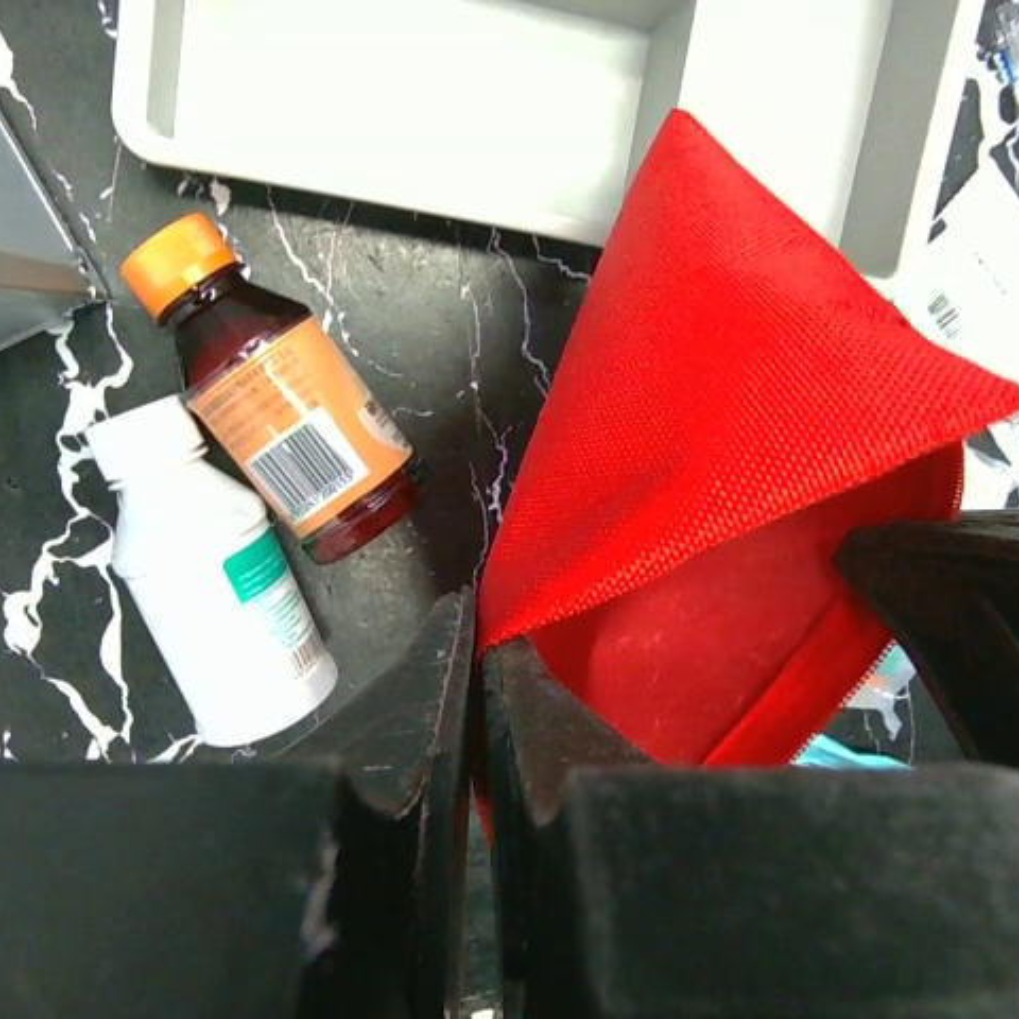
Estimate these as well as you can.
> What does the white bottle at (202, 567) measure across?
Best guess: 4.1 centimeters.
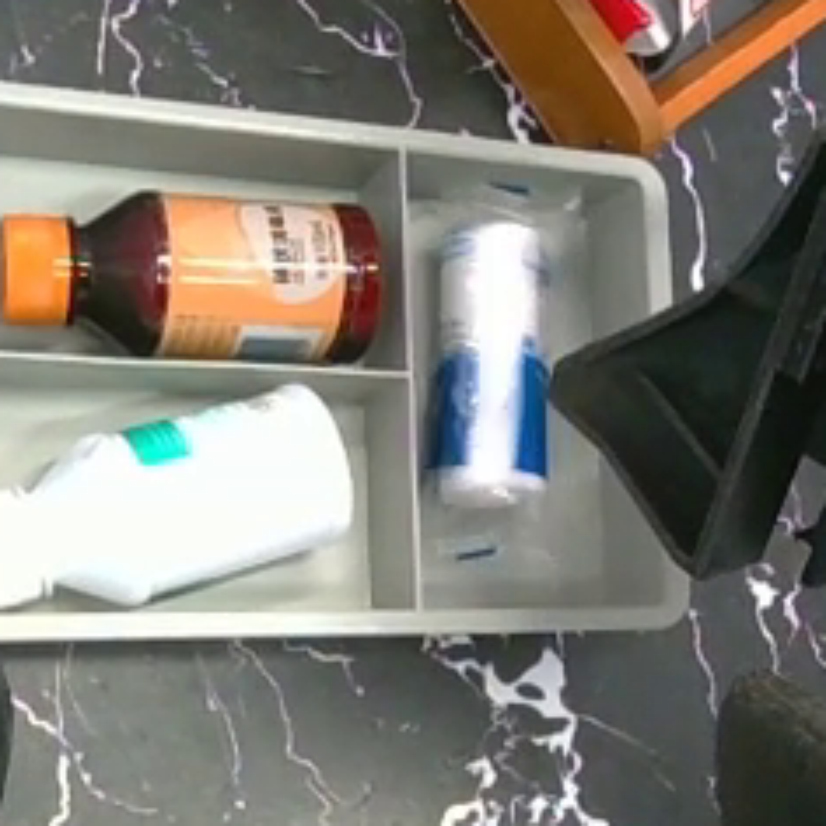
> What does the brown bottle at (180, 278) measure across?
Best guess: 4.1 centimeters.
